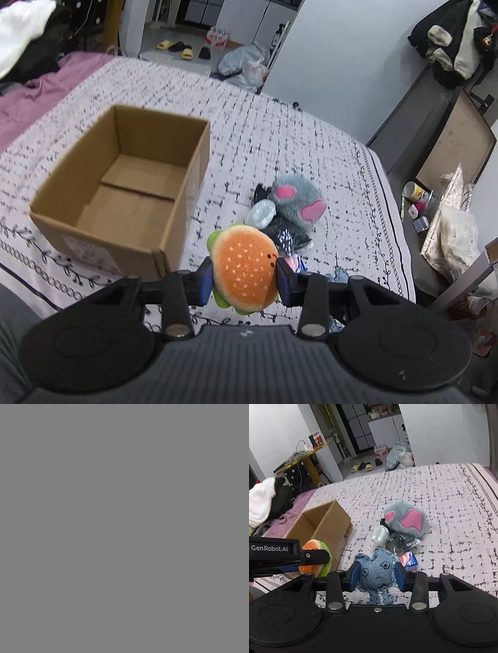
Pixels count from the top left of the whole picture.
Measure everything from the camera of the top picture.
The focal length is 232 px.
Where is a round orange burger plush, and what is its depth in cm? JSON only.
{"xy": [245, 269], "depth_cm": 13.4}
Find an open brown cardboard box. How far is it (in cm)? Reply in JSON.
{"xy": [94, 146], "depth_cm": 25.1}
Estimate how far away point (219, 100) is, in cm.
53.9
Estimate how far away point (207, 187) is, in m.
0.359
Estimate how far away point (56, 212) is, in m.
0.195
